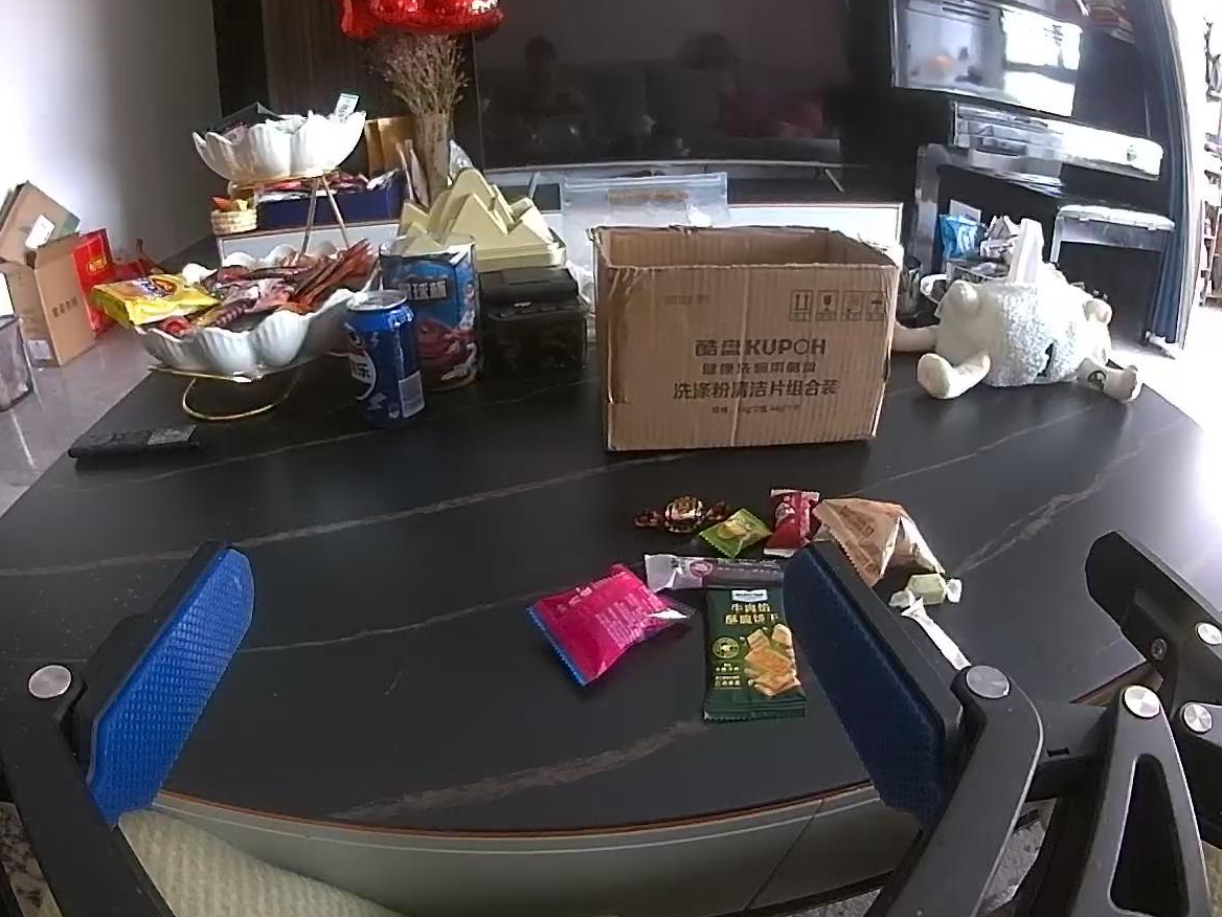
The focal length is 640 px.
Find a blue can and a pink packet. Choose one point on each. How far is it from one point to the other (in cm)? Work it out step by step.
Blue can: pixel (382, 325), depth ≈ 53.5 cm
Pink packet: pixel (591, 622), depth ≈ 32.3 cm
Offset across the image ≈ 23.0 cm
Depth offset = 53.5 − 32.3 = 21.2 cm
Straight-line distance = √(offset across the image² + depth offset²) = √(23.0² + 21.2²) = 31.3 cm
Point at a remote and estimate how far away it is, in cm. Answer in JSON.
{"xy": [167, 438], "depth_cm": 54.8}
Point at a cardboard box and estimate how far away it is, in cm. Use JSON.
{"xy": [725, 334], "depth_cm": 45.8}
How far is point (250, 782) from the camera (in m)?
0.249
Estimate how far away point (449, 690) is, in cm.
31.0
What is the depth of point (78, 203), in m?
2.281
